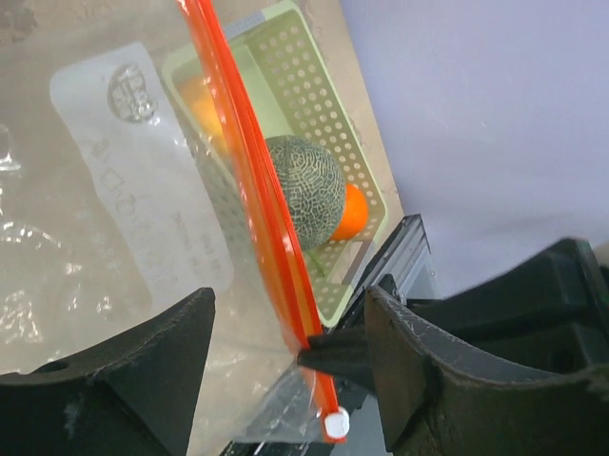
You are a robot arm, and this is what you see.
Please report the left/right offset of the pale green basket at column 324, row 90 from the gripper. No need to be exact.
28 millimeters right
What advance is still needed to bring the fingertips level with the pale green basket at column 324, row 90? No need to be exact.
335 millimeters
For the fingertips, which is closer: the strip at column 249, row 176 or the grey-green melon at column 306, row 179?
the strip
